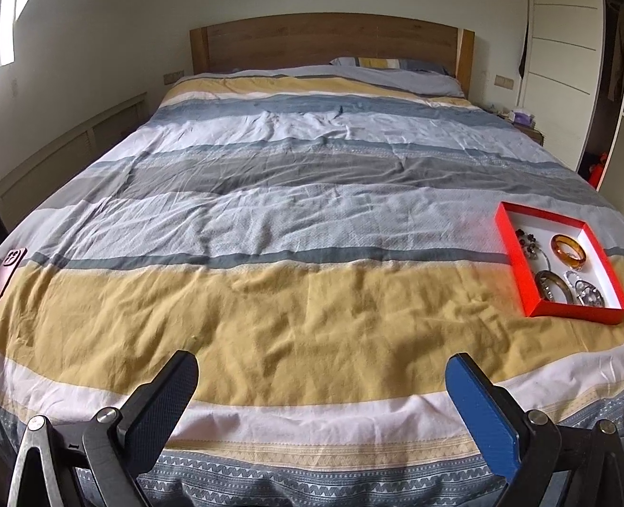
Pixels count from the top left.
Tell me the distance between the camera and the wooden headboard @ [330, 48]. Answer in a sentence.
The depth is 1.506 m.
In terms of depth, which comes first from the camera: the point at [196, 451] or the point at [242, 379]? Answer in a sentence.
It's the point at [196, 451].
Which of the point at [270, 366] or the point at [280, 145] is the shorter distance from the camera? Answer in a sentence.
The point at [270, 366] sits closer.
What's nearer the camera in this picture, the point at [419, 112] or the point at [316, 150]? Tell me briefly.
Should be the point at [316, 150].
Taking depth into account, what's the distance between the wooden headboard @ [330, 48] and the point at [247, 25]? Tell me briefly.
~0.560 m
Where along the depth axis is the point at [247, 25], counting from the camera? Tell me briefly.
About 1.415 m from the camera.
